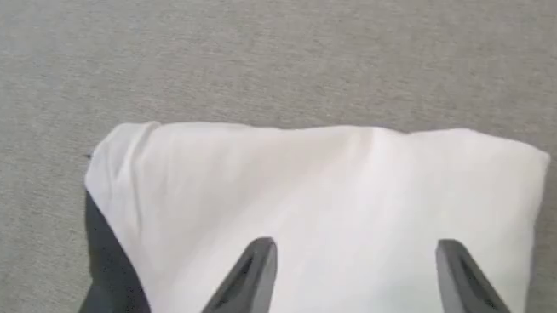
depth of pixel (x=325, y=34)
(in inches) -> In camera coordinates, pixel (x=325, y=34) has a depth of 10.1 in.
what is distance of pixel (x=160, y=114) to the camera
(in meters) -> Pixel (x=160, y=114) appears at a camera distance of 0.267 m.
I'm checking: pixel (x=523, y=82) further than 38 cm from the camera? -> no
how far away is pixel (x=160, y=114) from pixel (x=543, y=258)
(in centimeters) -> Measured point to point, pixel (x=543, y=258) and pixel (x=160, y=114) are 21.9 cm apart.
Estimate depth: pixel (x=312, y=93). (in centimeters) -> The distance from the camera to pixel (x=312, y=93) is 23.5 cm.
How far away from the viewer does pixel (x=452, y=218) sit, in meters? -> The distance between the lens and pixel (x=452, y=218) is 0.149 m.
